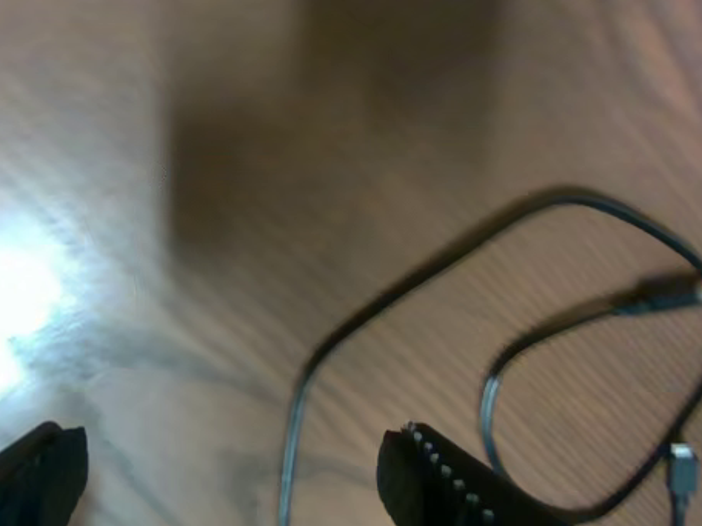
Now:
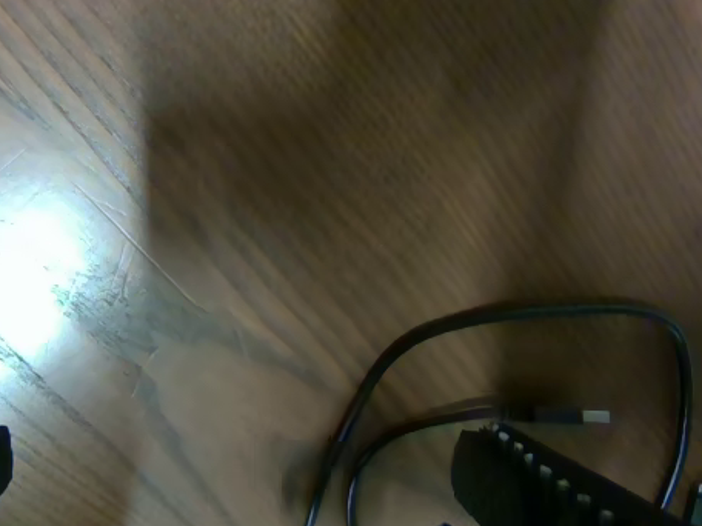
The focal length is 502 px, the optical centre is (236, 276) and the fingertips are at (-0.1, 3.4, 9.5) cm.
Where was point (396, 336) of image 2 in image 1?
[325, 333]
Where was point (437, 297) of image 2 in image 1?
[362, 290]
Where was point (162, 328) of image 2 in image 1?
[100, 353]
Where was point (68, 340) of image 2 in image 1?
[7, 375]
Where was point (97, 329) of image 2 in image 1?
[35, 361]
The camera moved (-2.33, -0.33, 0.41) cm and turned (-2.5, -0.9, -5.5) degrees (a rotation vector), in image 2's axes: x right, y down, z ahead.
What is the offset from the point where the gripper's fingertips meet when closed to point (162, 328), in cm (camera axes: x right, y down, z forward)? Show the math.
In image 1: (100, 353)
Lens distortion: small
Corrected for the turn = (100, 353) rotated by (2.5, 0.9, 5.5) degrees = (103, 318)
Disparity in x = 103 − 162 = -59 px
Pixels from centre = 103 − 236 = -133 px
Depth = (focal length × move right − pixels from centre × move ahead) ÷ disparity = (502 × (-2.33) − (-133) × 0.41) ÷ (-59) = (-1169.66 − (-54.53)) ÷ (-59) = -1115.13 ÷ (-59) = 18.9 cm
Right of the camera = (x − centre x) × depth ÷ focal length = (162 − 236) × 18.9 ÷ 502 = -2.8 cm
Down from the camera = (y − centre y) × depth ÷ focal length = (328 − 276) × 18.9 ÷ 502 = 2.0 cm
From the fingertips = (right, down, depth) − fingertips = (-2.8, 2.0, 18.9) − (-0.1, 3.4, 9.5) = (-2.7, -1.4, 9.4) cm
Is that point where the fingertips would close? no
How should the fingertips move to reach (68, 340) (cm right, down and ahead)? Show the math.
In image 1: (7, 375)
Lens distortion: small
Corrected for the turn = (7, 375) rotated by (2.5, 0.9, 5.5) degrees = (11, 330)
Disparity in x = 11 − 68 = -57 px
Pixels from centre = 11 − 236 = -225 px
Depth = (focal length × move right − pixels from centre × move ahead) ÷ disparity = (502 × (-2.33) − (-225) × 0.41) ÷ (-57) = (-1169.66 − (-92.25)) ÷ (-57) = -1077.41 ÷ (-57) = 18.9 cm
Right of the camera = (x − centre x) × depth ÷ focal length = (68 − 236) × 18.9 ÷ 502 = -6.3 cm
Down from the camera = (y − centre y) × depth ÷ focal length = (340 − 276) × 18.9 ÷ 502 = 2.4 cm
From the fingertips = (right, down, depth) − fingertips = (-6.3, 2.4, 18.9) − (-0.1, 3.4, 9.5) = (-6.2, -1.0, 9.4) cm
Is that point where the fingertips would close? no
